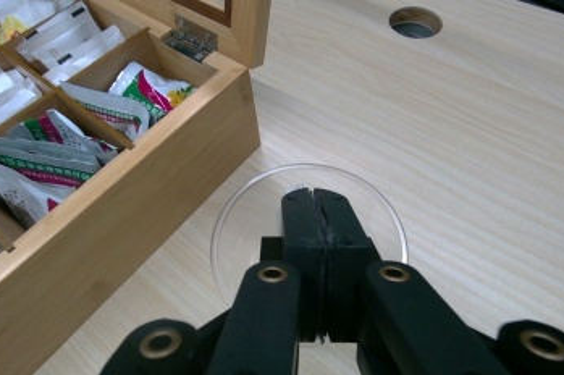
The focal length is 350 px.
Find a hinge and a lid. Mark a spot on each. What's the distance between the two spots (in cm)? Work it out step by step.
Hinge: at (191, 39), depth ≈ 22.2 cm
Lid: at (235, 20), depth ≈ 19.7 cm
Offset across the image ≈ 3.1 cm
Depth offset = 22.2 − 19.7 = 2.5 cm
Total distance = √(offset across the image² + depth offset²) = √(3.1² + 2.5²) = 4.0 cm
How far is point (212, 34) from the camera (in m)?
0.212
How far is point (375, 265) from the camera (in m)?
0.075
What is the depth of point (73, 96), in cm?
20.1
